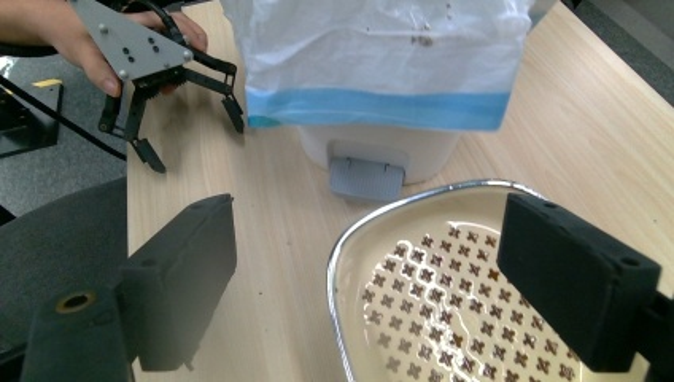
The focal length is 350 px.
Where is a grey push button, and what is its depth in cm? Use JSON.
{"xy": [366, 180], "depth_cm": 32.1}
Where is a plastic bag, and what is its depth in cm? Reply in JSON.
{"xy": [391, 62], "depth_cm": 16.9}
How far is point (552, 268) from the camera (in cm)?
7.8
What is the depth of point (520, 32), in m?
0.14
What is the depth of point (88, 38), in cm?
31.3
